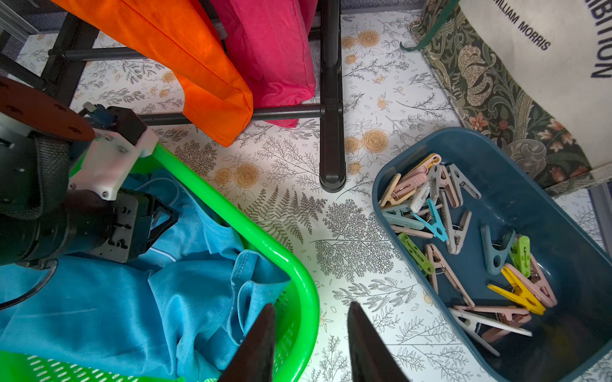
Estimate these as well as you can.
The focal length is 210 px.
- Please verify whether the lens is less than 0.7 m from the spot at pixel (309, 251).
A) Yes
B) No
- A)
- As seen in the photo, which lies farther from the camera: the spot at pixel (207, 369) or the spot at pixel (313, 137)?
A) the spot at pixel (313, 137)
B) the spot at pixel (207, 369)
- A)
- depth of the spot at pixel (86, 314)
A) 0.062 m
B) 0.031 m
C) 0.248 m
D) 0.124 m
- C)
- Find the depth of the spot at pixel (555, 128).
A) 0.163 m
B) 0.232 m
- B)
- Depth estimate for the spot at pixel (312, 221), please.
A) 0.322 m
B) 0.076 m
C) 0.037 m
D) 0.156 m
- A)
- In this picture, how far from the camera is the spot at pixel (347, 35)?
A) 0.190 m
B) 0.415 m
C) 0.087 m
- B)
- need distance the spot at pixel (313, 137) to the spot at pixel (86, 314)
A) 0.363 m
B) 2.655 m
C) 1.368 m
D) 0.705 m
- A)
